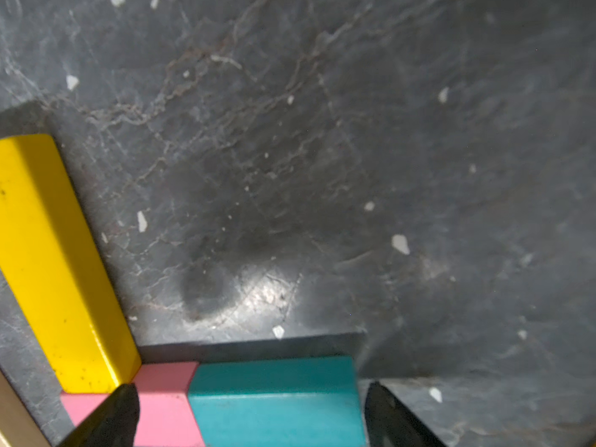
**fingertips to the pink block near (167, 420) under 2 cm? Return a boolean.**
false

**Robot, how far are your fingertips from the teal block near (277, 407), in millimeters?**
About 8 mm straight-line.

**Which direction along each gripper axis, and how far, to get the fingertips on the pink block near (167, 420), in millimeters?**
Go 36 mm to the left, 23 mm down and 7 mm forward.

